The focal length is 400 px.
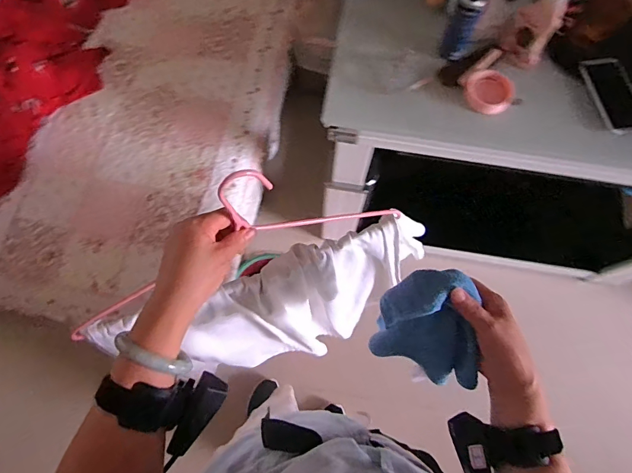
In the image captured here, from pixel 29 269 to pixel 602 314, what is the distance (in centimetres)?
211.9

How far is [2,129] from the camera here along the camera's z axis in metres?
1.062

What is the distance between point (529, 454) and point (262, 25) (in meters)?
1.217

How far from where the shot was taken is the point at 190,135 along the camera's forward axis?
3.535 feet

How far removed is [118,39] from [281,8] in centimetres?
49.3

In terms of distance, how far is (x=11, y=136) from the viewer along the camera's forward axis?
106.5 cm

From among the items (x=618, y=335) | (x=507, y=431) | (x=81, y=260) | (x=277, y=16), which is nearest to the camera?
(x=507, y=431)

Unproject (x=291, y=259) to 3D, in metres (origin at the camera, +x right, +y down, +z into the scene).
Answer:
(-0.034, 0.031, 0.541)

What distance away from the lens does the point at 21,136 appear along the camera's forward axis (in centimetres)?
107.1

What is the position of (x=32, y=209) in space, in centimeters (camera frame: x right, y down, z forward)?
(-73.0, -7.1, 103.0)

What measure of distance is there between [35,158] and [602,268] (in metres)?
1.728

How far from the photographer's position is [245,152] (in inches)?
42.97

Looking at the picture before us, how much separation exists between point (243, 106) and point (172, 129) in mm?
201

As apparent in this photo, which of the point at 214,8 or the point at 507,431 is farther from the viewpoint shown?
the point at 214,8

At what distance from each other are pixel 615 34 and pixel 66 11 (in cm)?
138.4

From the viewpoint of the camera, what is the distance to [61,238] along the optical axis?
3.322 ft

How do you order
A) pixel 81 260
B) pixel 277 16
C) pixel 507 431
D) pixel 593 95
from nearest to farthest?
pixel 507 431, pixel 593 95, pixel 81 260, pixel 277 16

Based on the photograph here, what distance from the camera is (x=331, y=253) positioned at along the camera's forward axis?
548 mm

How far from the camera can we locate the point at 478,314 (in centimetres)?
42.8

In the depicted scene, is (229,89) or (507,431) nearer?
(507,431)

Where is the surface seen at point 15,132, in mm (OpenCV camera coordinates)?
(-803, -277, 1067)

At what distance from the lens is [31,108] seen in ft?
3.546

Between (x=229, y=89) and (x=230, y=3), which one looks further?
(x=230, y=3)
